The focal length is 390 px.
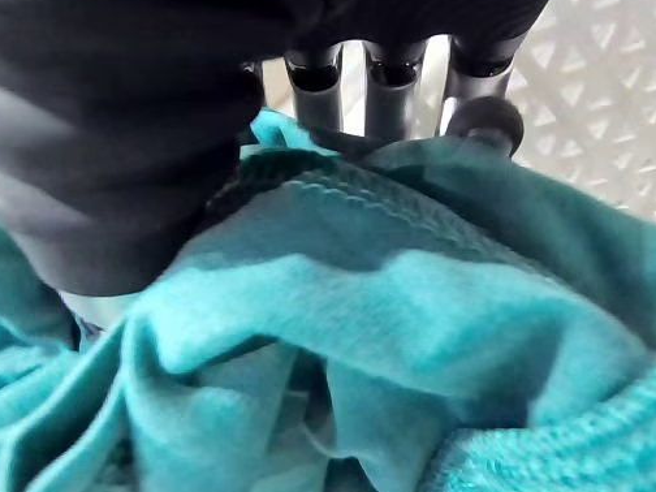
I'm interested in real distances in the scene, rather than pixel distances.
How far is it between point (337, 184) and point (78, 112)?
3.5cm

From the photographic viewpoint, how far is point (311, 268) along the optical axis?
5.6 centimetres

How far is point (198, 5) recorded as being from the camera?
0.146 ft

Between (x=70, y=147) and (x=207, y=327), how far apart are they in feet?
0.091

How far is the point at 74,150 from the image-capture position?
0.159ft

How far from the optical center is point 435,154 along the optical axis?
74 millimetres

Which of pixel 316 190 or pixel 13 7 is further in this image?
pixel 316 190

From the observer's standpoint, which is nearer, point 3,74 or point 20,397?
point 3,74

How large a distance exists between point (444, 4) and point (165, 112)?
0.156 feet

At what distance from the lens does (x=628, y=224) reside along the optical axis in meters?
0.069

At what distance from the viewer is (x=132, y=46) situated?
0.144ft

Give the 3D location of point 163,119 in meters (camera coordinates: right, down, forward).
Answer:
(-0.021, -0.016, 0.051)

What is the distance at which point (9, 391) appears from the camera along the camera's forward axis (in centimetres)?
6.9

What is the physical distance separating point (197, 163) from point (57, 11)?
2.3 cm

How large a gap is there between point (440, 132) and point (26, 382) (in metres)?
0.114

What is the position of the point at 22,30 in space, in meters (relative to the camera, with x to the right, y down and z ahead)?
(-0.031, -0.022, 0.040)

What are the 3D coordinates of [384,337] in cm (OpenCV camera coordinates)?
(0.8, 1.3, 5.6)

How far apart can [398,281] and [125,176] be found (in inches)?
1.57

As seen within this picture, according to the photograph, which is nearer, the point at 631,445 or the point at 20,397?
the point at 631,445

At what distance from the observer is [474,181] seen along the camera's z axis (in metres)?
0.073

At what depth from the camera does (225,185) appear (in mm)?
67
